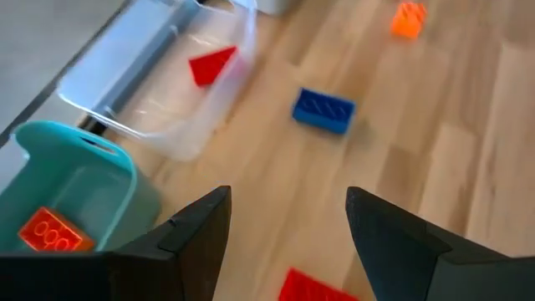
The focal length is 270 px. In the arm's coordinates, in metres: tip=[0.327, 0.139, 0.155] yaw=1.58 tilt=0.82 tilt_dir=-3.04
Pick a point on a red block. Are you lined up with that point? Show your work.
Red block: pixel (303, 288)
Where the gripper would land if lowered vertically: (297, 250)
Error right in the image ≈ 0.004 m
Error up in the image ≈ -0.033 m
Image right, in the arm's axes = (cos(yaw), sin(yaw)) = (cos(1.58), sin(1.58)) = (-0.009, 1.000)
Image up, in the arm's axes = (-sin(yaw), cos(yaw)) = (-1.000, -0.009)
Move = error right × image right + error up × image up = 0.004 × (-0.009, 1.000) + (-0.033) × (-1.000, -0.009) = (0.033, 0.004) m
Goal = tip + move = (0.327, 0.139) + (0.033, 0.004) = (0.360, 0.143) m
Length of the move = √(0.033² + 0.004²) = 0.033 m
Lined up (within 0.02 m)? 0.033 ≥ 0.02, so no
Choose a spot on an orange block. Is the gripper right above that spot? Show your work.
Orange block: pixel (411, 13)
Where the gripper would land if lowered vertically: (297, 250)
Error right in the image ≈ 0.160 m
Error up in the image ≈ 0.280 m
Image right, in the arm's axes = (cos(yaw), sin(yaw)) = (cos(1.58), sin(1.58)) = (-0.009, 1.000)
Image up, in the arm's axes = (-sin(yaw), cos(yaw)) = (-1.000, -0.009)
Move = error right × image right + error up × image up = 0.160 × (-0.009, 1.000) + 0.280 × (-1.000, -0.009) = (-0.281, 0.157) m
Goal = tip + move = (0.327, 0.139) + (-0.281, 0.157) = (0.046, 0.296) m
Length of the move = √((-0.281)² + 0.157²) = 0.322 m
Lined up (within 0.02 m)? 0.322 ≥ 0.02, so no
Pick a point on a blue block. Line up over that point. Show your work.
Blue block: pixel (323, 111)
Where the gripper would land if lowered vertically: (297, 250)
Error right in the image ≈ 0.035 m
Error up in the image ≈ 0.139 m
Image right, in the arm's axes = (cos(yaw), sin(yaw)) = (cos(1.58), sin(1.58)) = (-0.009, 1.000)
Image up, in the arm's axes = (-sin(yaw), cos(yaw)) = (-1.000, -0.009)
Move = error right × image right + error up × image up = 0.035 × (-0.009, 1.000) + 0.139 × (-1.000, -0.009) = (-0.139, 0.034) m
Goal = tip + move = (0.327, 0.139) + (-0.139, 0.034) = (0.188, 0.173) m
Length of the move = √((-0.139)² + 0.034²) = 0.143 m
Lined up to begin with (within 0.02 m)? 0.143 ≥ 0.02, so no
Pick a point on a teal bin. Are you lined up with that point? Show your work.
Teal bin: pixel (80, 179)
Where the gripper would land if lowered vertically: (297, 250)
Error right in the image ≈ -0.236 m
Error up in the image ≈ 0.076 m
Image right, in the arm's axes = (cos(yaw), sin(yaw)) = (cos(1.58), sin(1.58)) = (-0.009, 1.000)
Image up, in the arm's axes = (-sin(yaw), cos(yaw)) = (-1.000, -0.009)
Move = error right × image right + error up × image up = -0.236 × (-0.009, 1.000) + 0.076 × (-1.000, -0.009) = (-0.074, -0.237) m
Goal = tip + move = (0.327, 0.139) + (-0.074, -0.237) = (0.253, -0.098) m
Length of the move = √((-0.074)² + (-0.237)²) = 0.248 m
Lined up (within 0.02 m)? 0.248 ≥ 0.02, so no
